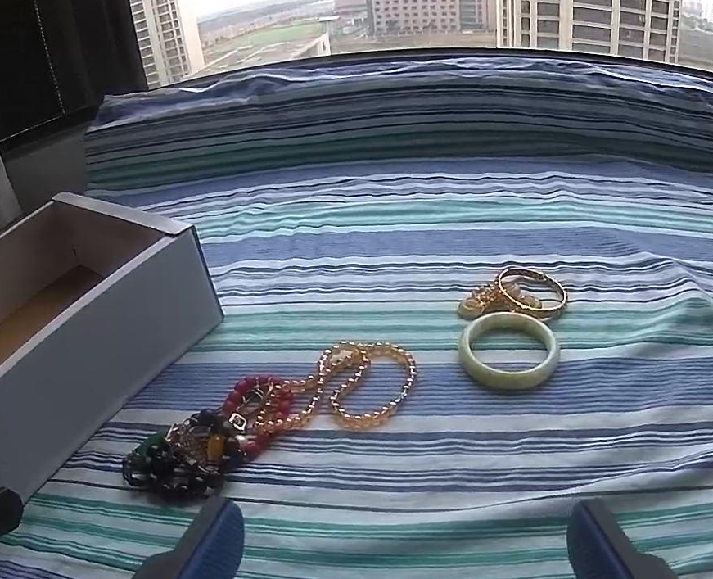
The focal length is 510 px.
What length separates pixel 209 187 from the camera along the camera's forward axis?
0.739 meters

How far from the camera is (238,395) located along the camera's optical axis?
0.370 metres

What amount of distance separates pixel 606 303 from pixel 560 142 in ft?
1.186

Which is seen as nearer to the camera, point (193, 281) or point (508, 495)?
point (508, 495)

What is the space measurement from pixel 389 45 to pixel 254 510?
2.566 ft

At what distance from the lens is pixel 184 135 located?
2.507 feet

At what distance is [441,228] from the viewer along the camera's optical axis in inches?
21.63

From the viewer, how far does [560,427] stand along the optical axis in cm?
31.4

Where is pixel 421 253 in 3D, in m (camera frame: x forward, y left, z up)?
(0.511, -0.066, 0.037)

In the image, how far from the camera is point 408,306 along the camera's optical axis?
44.5 cm

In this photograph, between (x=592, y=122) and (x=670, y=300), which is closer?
(x=670, y=300)

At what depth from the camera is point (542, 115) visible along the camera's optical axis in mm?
671

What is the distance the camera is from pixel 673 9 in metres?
0.665

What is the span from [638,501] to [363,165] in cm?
58.4

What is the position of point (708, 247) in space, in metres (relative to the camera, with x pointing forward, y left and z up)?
(0.467, -0.391, 0.061)

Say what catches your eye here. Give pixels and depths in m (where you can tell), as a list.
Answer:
- dark beads (182,458): 0.319 m
- box (27,339)
- bangle (507,357)

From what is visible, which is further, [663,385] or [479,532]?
[663,385]

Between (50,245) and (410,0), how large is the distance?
0.678 metres
